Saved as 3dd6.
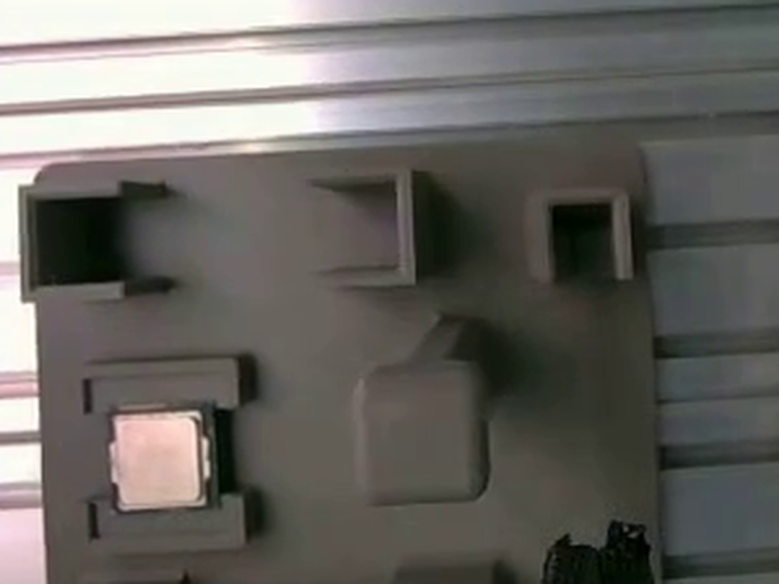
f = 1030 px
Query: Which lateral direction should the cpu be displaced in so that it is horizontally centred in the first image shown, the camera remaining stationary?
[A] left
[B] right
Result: [B]
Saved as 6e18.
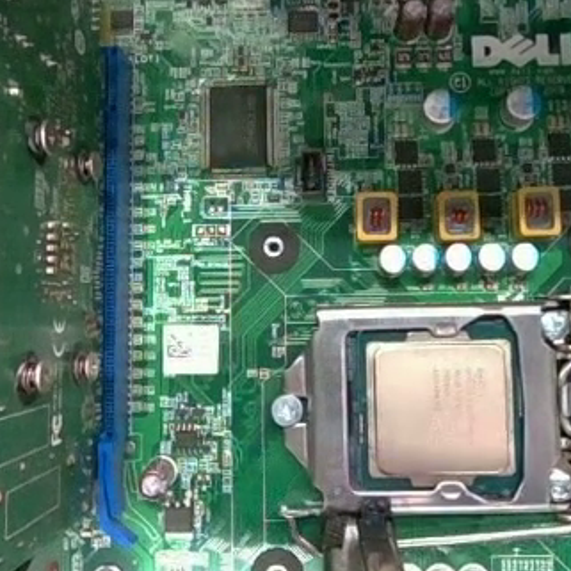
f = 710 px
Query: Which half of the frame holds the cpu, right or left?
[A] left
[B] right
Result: [B]
